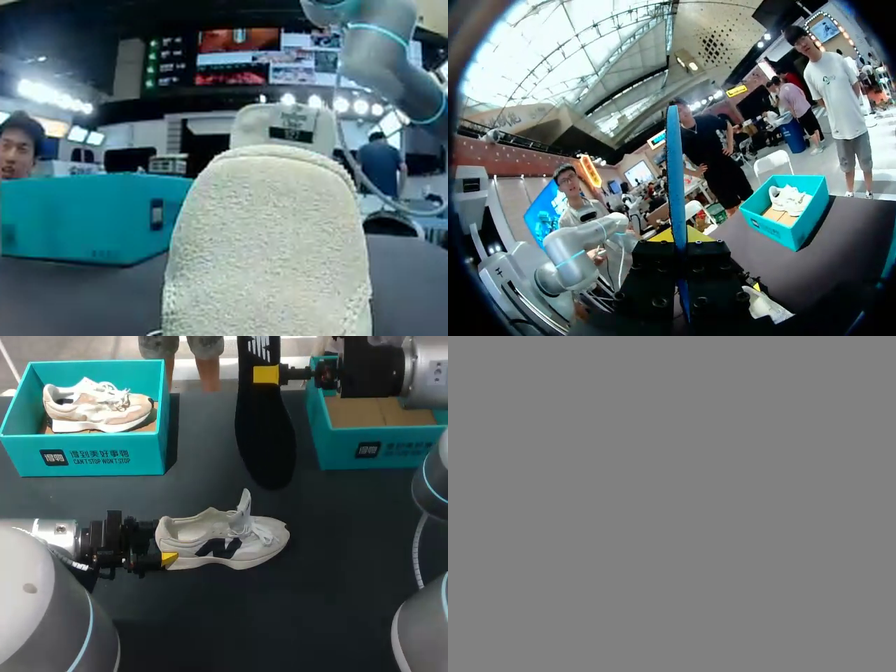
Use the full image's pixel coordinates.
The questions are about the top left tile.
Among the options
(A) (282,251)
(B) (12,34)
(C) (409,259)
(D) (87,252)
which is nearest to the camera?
(A) (282,251)

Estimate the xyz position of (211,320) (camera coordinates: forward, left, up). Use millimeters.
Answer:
(60, 3, -28)

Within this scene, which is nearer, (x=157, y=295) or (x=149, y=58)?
(x=157, y=295)

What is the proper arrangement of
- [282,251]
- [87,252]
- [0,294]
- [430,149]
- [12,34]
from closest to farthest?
[282,251], [0,294], [87,252], [430,149], [12,34]

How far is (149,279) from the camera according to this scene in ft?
1.420

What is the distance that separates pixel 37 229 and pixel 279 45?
606.9 centimetres

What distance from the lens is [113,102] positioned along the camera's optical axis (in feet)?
20.548

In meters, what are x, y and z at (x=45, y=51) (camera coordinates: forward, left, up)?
(5.829, 3.374, 2.428)

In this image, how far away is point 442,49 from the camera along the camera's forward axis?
5.149 meters

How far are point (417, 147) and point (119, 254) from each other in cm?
544.2

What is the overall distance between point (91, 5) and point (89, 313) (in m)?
6.925

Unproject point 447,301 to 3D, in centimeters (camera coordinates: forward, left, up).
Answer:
(33.5, -27.1, -14.8)

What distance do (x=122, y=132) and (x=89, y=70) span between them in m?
1.447

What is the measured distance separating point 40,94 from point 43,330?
689.0 cm

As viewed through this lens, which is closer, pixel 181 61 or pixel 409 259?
pixel 409 259

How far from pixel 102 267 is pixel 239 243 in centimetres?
48.2

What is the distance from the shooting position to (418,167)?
484.0 centimetres

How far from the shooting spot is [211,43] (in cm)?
611.1

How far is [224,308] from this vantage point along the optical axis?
60 mm

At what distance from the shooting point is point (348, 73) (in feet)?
1.678

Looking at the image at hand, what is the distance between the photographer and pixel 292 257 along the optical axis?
0.197 feet

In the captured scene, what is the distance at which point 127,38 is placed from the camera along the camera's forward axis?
20.256 ft
